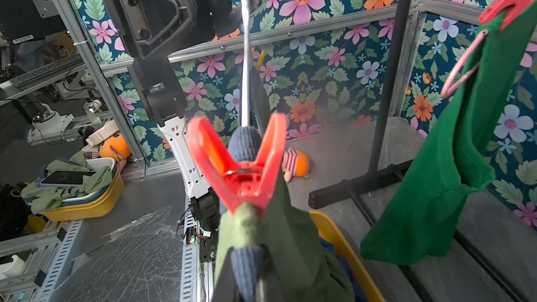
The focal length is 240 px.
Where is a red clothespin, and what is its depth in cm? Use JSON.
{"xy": [226, 175], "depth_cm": 8.8}
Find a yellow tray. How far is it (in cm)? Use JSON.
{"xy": [95, 209], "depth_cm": 76.0}
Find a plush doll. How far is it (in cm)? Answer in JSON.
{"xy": [295, 161], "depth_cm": 76.4}
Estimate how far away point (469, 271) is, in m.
0.524
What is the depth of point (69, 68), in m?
0.881
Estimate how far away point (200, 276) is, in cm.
59.8
